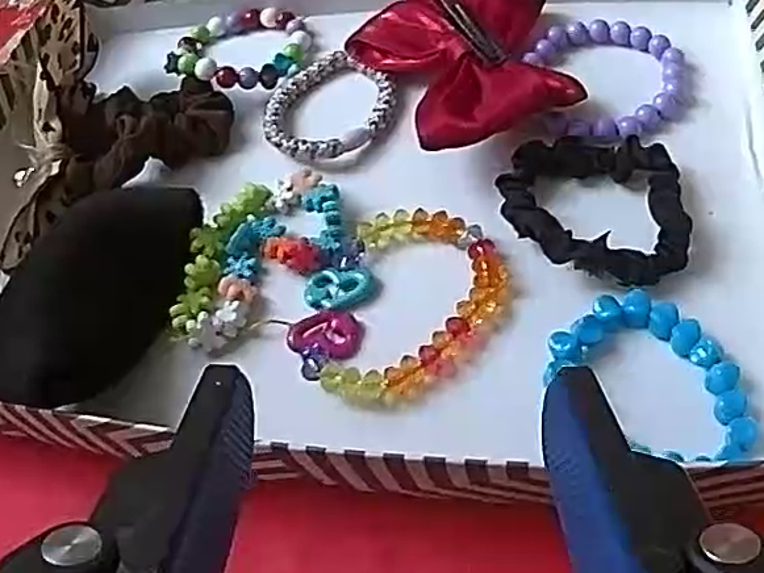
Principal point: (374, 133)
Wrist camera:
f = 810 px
<question>What is the 3D position of the red satin bow relative to the camera, given as x, y, z in meters with axes x forward, y right, z down?</question>
<answer>0.306, 0.033, -0.056</answer>
